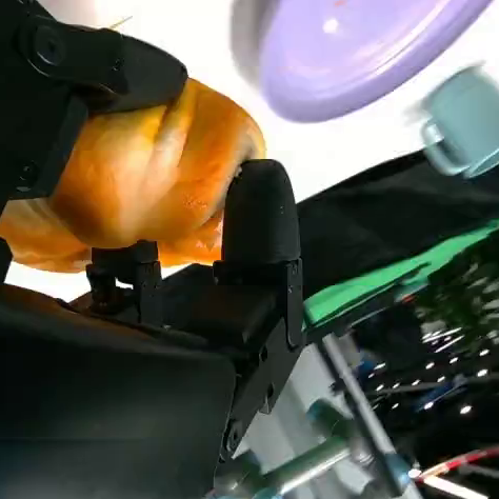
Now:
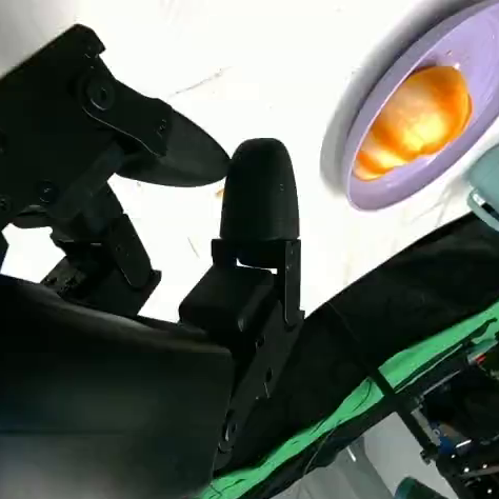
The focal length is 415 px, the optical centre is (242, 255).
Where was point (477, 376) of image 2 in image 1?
[402, 312]
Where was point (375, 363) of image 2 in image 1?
[301, 296]
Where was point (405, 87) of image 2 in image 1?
out of view
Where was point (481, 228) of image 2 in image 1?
[434, 170]
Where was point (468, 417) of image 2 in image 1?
[388, 345]
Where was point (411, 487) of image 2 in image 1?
[321, 408]
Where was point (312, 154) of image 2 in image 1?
[216, 26]
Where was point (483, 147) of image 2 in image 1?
[449, 71]
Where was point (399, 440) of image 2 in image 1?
[320, 364]
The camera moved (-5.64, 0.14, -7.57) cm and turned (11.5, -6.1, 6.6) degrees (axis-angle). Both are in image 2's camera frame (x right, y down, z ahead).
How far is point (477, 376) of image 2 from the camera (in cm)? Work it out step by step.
Same point in image 1: (402, 312)
Lens distortion: small
Corrected for the turn = (402, 312) rotated by (-11.5, 6.1, -6.6) degrees = (475, 382)
Shift in y = 382 - 376 = 6 px, too small to triangulate
Depth ≈ 303.4 cm
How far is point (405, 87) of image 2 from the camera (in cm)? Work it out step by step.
Same point in image 1: out of view, so can't triangulate
Depth ≈ 29.9 cm
